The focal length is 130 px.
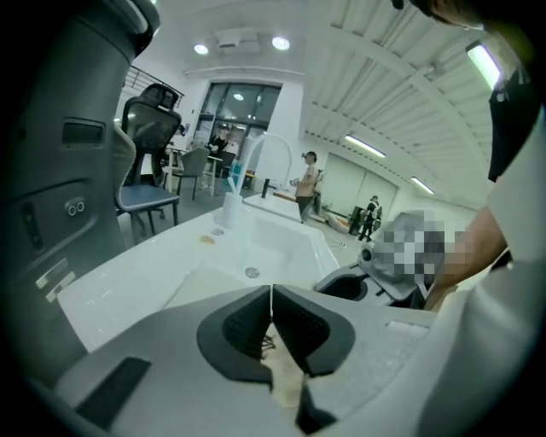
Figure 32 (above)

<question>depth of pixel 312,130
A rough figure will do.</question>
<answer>Approximately 12 feet.</answer>
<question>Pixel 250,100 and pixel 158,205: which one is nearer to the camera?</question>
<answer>Pixel 158,205 is nearer.</answer>
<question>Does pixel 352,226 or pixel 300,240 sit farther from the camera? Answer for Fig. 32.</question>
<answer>That's pixel 352,226.</answer>
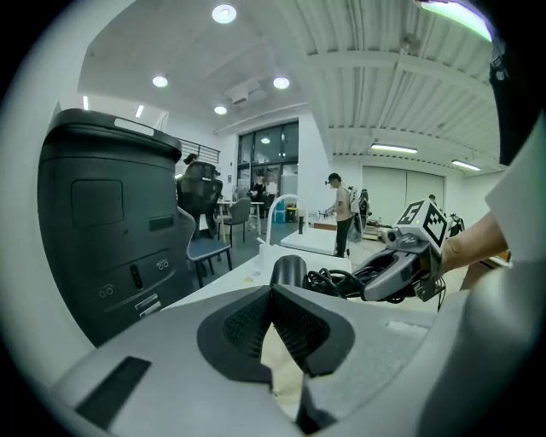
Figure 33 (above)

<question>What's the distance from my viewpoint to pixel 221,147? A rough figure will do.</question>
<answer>21 feet, roughly.</answer>
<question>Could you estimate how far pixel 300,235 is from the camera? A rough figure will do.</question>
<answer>Depth: 4 feet.</answer>
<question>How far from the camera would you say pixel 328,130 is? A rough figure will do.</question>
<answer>That's 8 feet.</answer>
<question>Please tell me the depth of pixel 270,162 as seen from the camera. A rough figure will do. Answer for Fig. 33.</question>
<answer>Close to 19 feet.</answer>
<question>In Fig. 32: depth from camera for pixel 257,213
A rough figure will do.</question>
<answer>Depth: 2 feet.</answer>
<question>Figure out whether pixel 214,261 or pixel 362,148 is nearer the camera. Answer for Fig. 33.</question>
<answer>Pixel 214,261, it seems.</answer>
